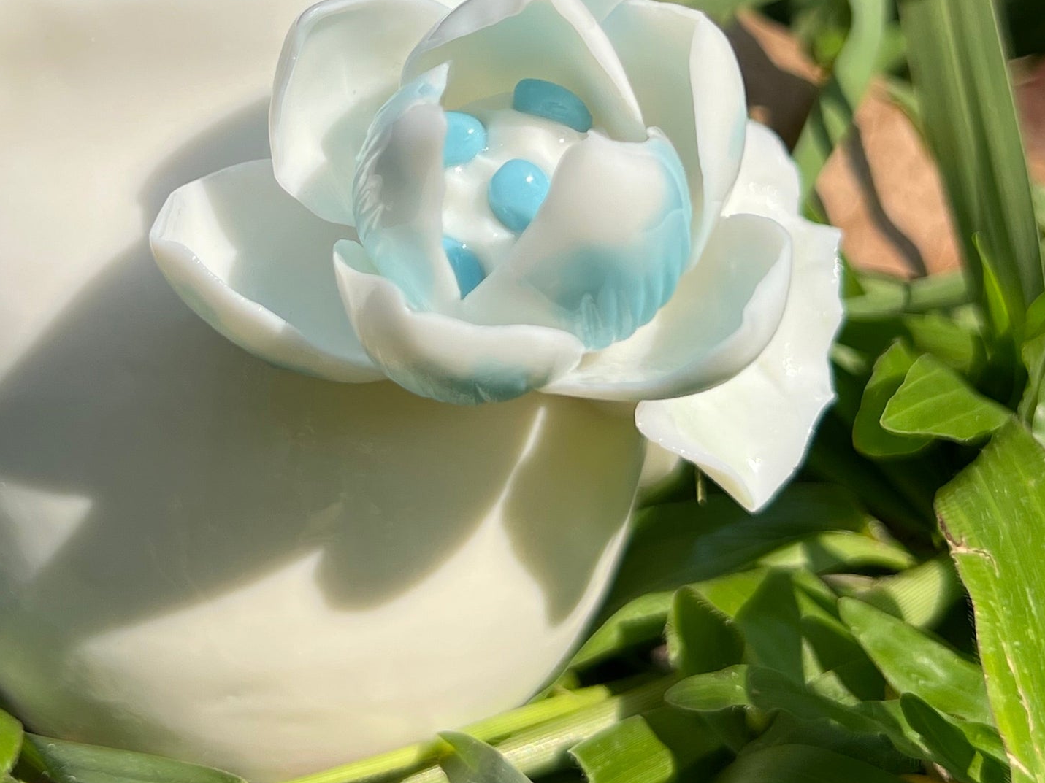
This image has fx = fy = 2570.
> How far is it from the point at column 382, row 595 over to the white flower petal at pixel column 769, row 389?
4.4 cm
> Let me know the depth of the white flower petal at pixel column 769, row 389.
25.5 cm
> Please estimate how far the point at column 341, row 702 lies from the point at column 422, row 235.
5.8 cm
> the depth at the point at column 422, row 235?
22.8 cm
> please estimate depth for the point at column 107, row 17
24.9 cm
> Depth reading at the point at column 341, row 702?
25.9 cm
